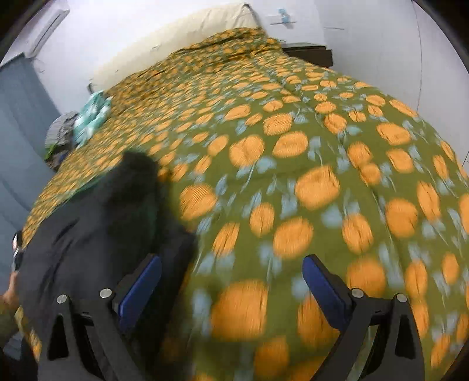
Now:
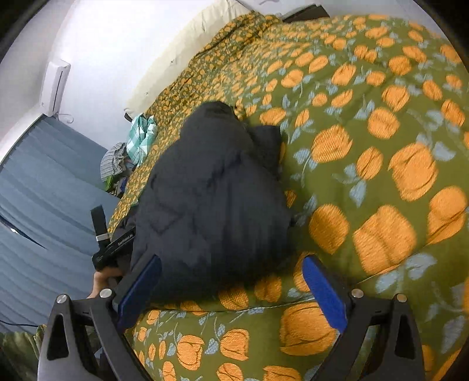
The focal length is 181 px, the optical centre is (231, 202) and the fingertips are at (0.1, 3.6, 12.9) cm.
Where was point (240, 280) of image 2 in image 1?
out of view
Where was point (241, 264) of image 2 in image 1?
out of view
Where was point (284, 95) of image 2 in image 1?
[223, 175]
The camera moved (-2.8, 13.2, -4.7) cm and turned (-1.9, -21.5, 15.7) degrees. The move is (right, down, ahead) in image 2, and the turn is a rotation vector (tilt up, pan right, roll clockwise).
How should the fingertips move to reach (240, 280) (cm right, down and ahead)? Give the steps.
Same point in image 1: out of view, so can't triangulate
Estimated depth ~ 15.2 cm
Right of the camera ~ 0.8 cm
Down from the camera ~ 7.1 cm
From the fingertips = (right, down, depth) - fingertips = (0.8, 7.1, 15.2) - (0.1, 3.6, 12.9) = (0.7, 3.5, 2.3) cm
Would closing now pinch that exact spot? no
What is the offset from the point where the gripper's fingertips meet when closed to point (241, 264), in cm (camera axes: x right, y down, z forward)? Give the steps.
Same point in image 1: out of view, so can't triangulate
Estimated depth ~ 13.1 cm
Right of the camera ~ 0.7 cm
Down from the camera ~ 4.7 cm
From the fingertips = (right, down, depth) - fingertips = (0.7, 4.7, 13.1) - (0.1, 3.6, 12.9) = (0.6, 1.1, 0.2) cm
Would closing now pinch that exact spot? maybe
